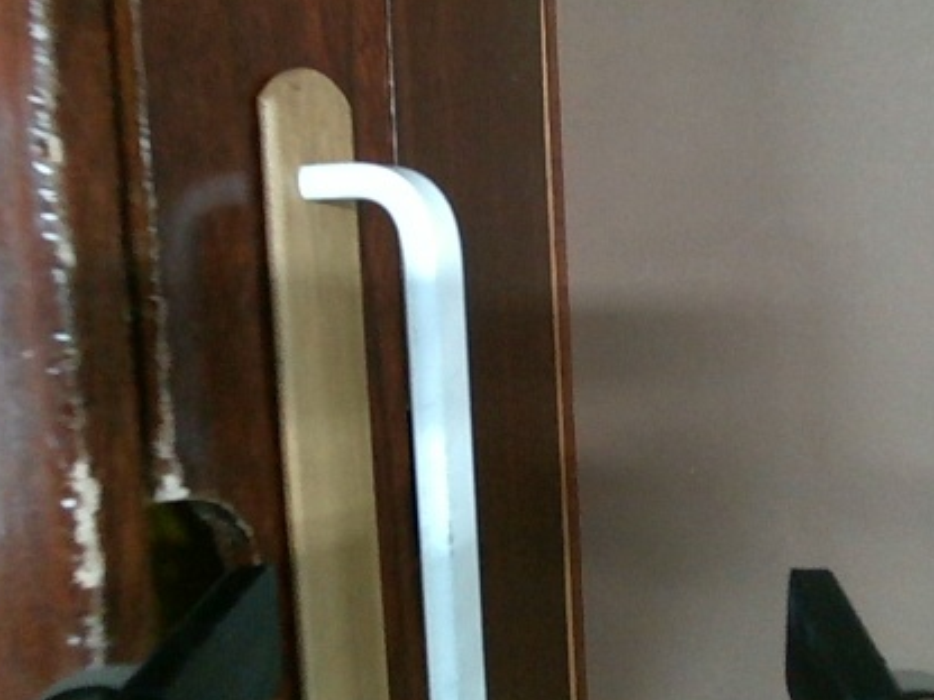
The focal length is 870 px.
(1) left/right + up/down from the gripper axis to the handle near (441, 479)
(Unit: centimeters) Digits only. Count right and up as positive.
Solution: [-2.0, 2.1]
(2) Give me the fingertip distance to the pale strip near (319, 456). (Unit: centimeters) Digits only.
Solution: 6.0
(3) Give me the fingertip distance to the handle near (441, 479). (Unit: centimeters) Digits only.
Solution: 3.4
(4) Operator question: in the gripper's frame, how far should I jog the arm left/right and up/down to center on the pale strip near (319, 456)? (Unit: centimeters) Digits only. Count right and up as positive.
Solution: [-4.8, 2.3]
